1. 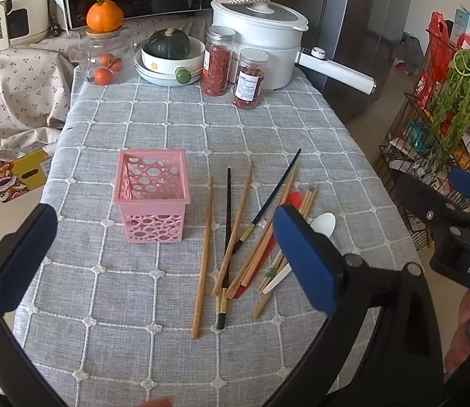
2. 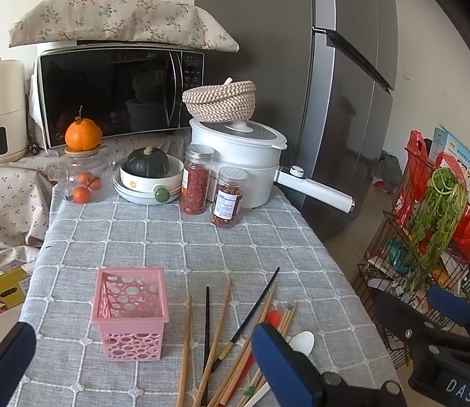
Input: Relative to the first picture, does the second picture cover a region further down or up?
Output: Up.
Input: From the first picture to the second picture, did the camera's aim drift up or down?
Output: Up.
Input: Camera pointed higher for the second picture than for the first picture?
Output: Yes.
